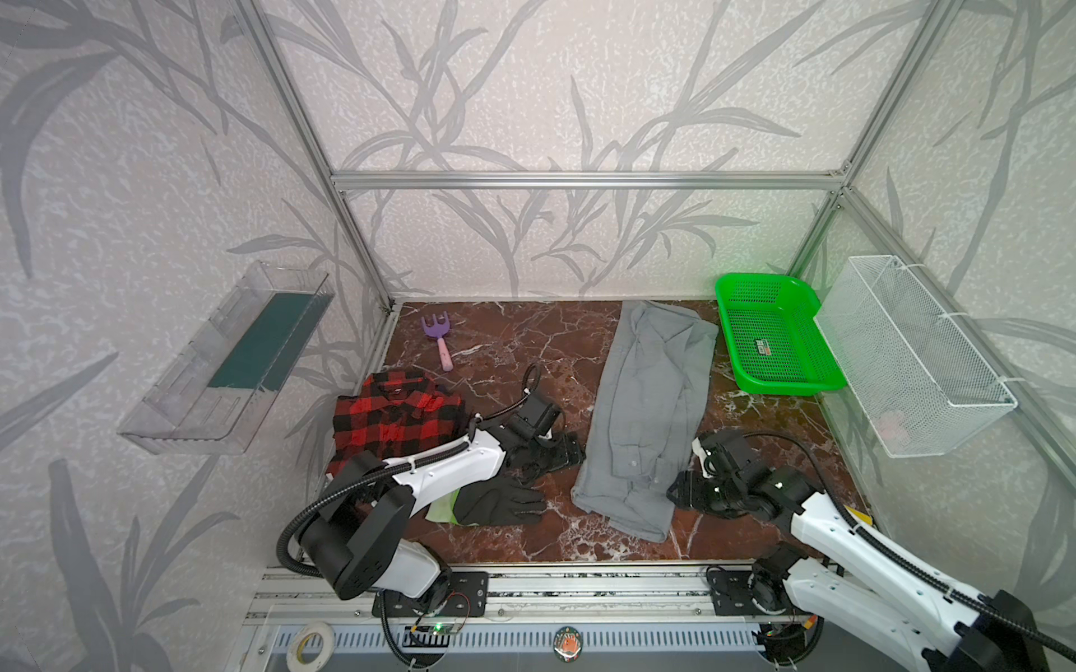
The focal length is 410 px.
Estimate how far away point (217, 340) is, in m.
0.680
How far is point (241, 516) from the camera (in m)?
0.735
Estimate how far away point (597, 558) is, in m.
0.802
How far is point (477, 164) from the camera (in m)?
0.961
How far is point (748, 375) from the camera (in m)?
0.963
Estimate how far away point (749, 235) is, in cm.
112.6
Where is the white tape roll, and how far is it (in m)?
(311, 645), 0.712 m
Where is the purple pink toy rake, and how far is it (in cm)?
(437, 330), 117.5 cm
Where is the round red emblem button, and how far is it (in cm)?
(568, 638), 71.0 cm
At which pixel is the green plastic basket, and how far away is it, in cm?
(777, 342), 114.4 cm
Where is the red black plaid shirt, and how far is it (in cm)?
(408, 407), 92.7 cm
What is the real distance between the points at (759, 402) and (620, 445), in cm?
37.9
